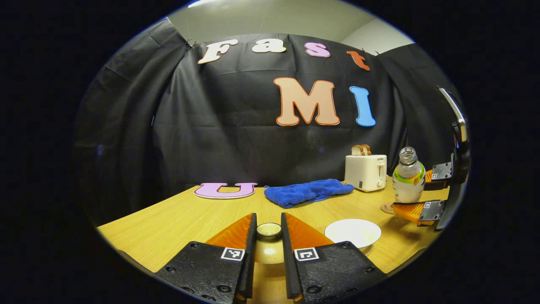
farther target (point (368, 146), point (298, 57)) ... point (298, 57)
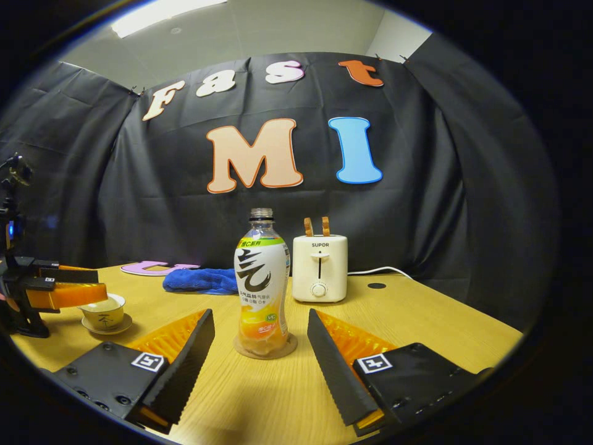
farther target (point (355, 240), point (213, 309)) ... point (355, 240)
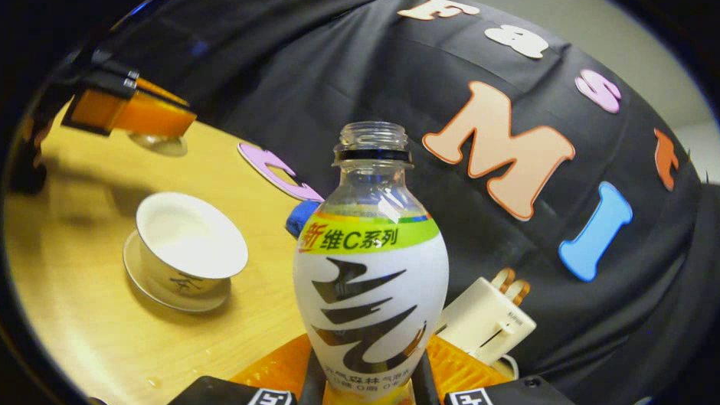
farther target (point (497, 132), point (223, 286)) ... point (497, 132)
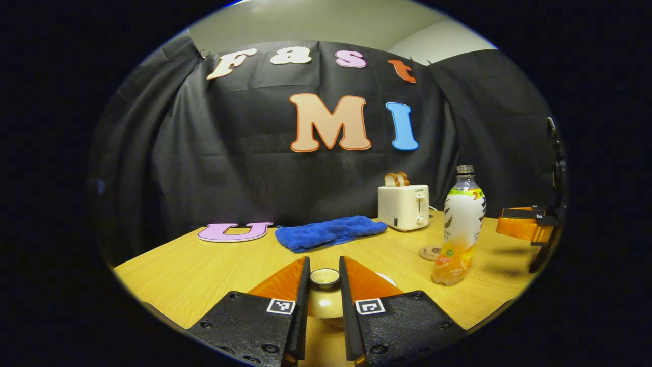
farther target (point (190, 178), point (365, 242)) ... point (190, 178)
